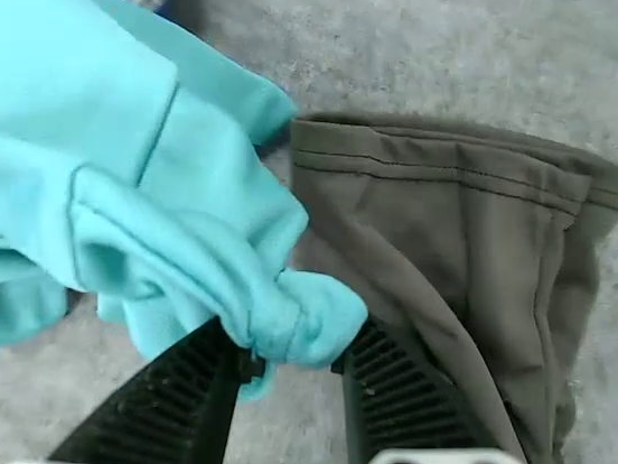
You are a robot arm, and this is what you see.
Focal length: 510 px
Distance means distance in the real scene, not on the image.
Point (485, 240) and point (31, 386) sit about 21.9cm from each other.
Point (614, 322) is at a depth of 26.2cm.
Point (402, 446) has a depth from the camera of 8.3cm.
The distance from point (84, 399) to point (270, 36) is 19.0cm.
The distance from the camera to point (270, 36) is 22.1cm.
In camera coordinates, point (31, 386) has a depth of 23.7cm.
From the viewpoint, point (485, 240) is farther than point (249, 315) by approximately 10.5cm.
